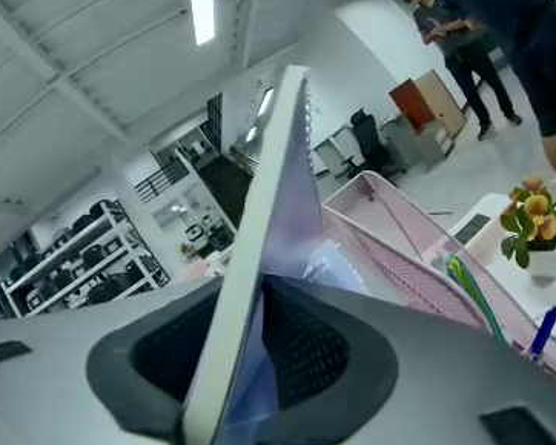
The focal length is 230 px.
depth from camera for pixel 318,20 about 2.59 m
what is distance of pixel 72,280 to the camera about 2.35 m
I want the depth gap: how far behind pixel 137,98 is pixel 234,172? about 3.92 m
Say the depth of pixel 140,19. about 1.25 m
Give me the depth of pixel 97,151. about 2.51 m
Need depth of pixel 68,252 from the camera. about 2.33 m
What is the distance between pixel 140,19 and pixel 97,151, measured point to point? about 2.00 m
